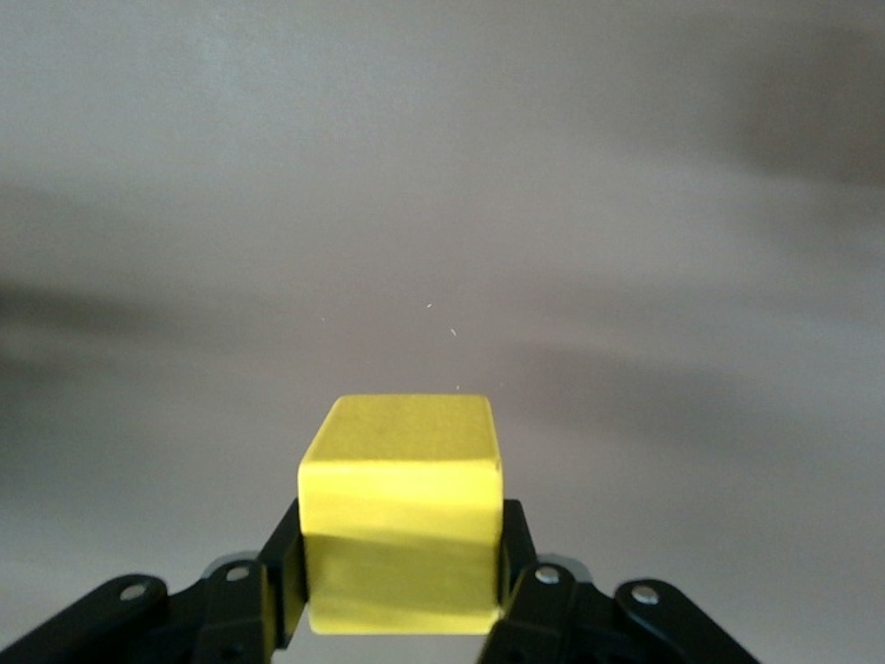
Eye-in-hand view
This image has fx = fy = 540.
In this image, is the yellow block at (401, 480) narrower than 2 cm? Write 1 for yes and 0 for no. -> 0
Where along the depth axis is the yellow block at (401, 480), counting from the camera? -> 5.1 in.
